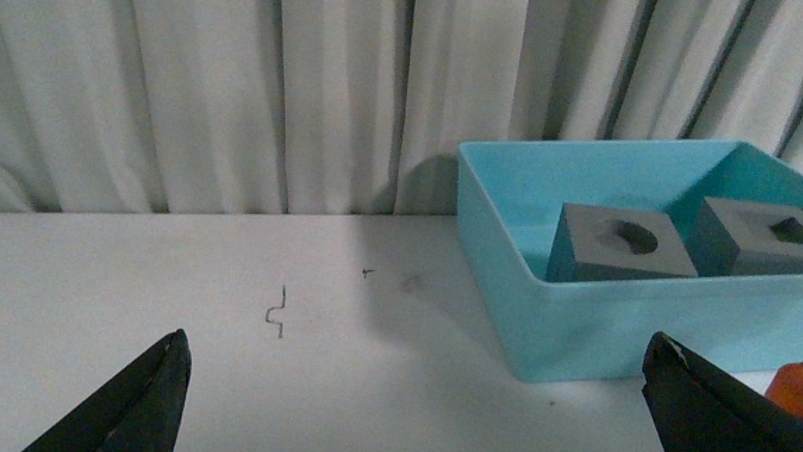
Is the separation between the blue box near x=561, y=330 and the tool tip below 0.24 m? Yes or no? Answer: No.
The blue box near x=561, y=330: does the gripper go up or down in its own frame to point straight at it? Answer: Down.
